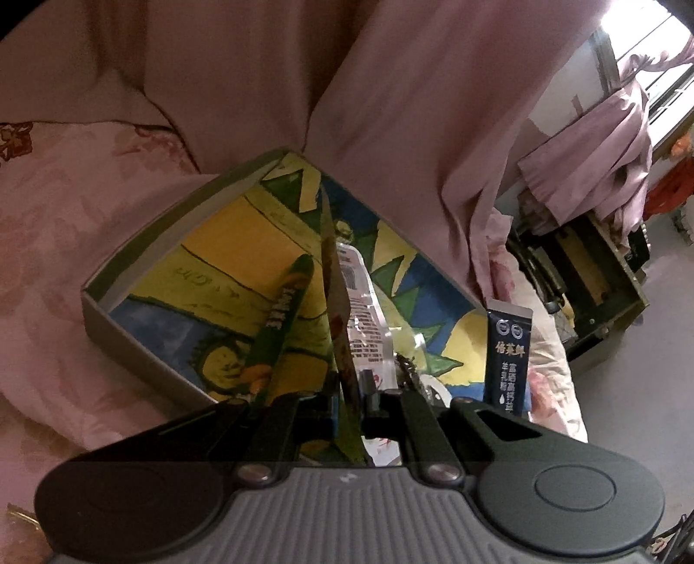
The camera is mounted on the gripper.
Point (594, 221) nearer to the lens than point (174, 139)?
no
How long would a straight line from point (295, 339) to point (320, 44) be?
31.3cm
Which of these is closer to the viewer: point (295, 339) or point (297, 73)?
point (295, 339)
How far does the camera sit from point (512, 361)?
21.7cm
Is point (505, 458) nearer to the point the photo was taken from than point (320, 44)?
yes
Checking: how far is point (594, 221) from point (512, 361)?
71.8cm
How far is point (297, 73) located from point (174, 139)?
16.0cm
